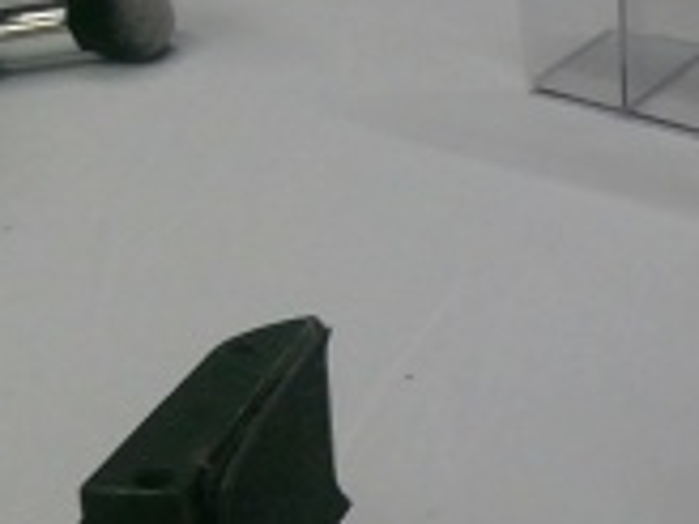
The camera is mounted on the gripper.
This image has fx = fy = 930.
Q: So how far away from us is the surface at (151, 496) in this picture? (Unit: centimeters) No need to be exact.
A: Relative to the camera, the surface at (151, 496) sits at a depth of 7 centimeters.
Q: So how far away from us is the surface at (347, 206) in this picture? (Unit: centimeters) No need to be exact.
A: Relative to the camera, the surface at (347, 206) sits at a depth of 29 centimeters.
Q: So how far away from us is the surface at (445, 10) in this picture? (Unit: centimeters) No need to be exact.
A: Relative to the camera, the surface at (445, 10) sits at a depth of 40 centimeters.
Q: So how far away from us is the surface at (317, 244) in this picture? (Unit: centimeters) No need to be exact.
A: Relative to the camera, the surface at (317, 244) sits at a depth of 27 centimeters.
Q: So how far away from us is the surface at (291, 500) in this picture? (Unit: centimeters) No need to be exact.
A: Relative to the camera, the surface at (291, 500) sits at a depth of 9 centimeters.
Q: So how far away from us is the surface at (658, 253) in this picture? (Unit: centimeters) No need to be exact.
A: Relative to the camera, the surface at (658, 253) sits at a depth of 24 centimeters.
